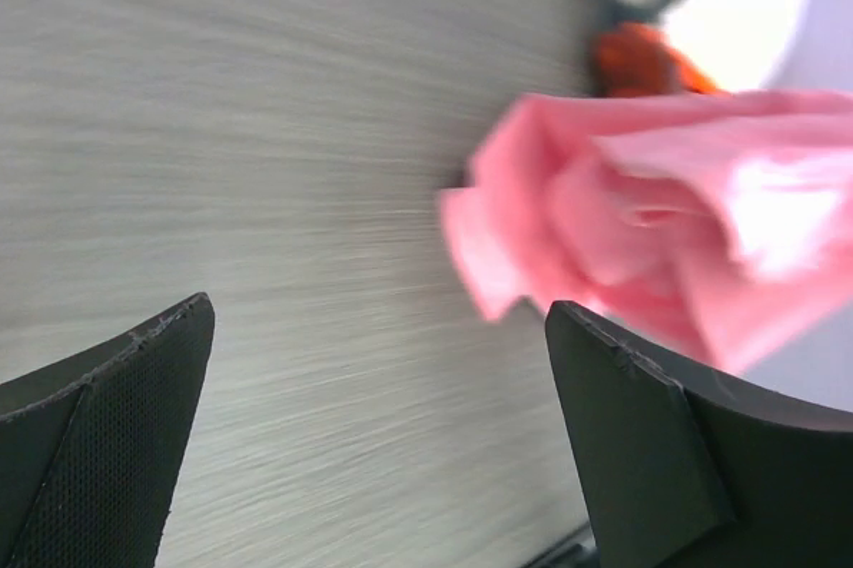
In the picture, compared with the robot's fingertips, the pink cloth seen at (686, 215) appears higher.
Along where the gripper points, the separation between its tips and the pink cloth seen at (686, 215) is 0.13 m.
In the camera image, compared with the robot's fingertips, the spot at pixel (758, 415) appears lower.
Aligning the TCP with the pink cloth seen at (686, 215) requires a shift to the right.
